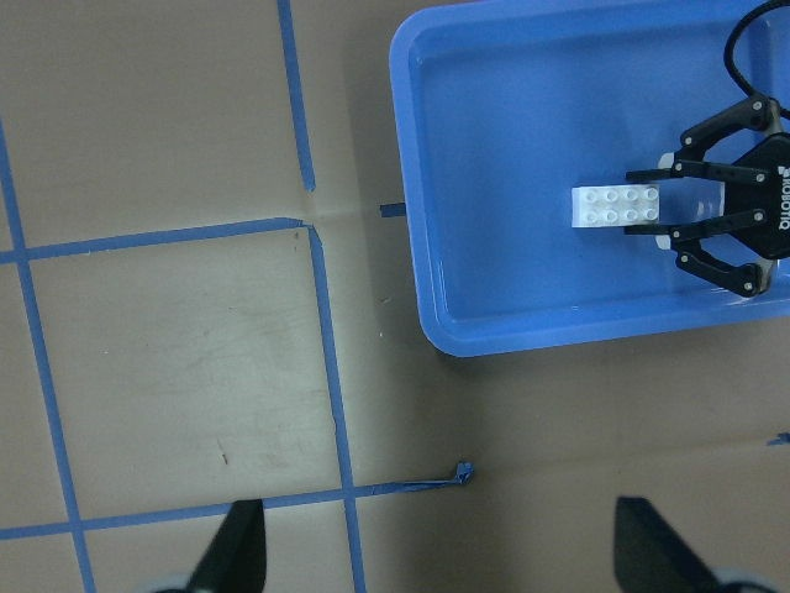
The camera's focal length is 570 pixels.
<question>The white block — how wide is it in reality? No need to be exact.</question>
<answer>Approximately 32 mm.</answer>
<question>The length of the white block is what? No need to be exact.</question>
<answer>About 67 mm.</answer>
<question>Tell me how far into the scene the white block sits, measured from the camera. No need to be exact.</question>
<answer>Its depth is about 455 mm.</answer>
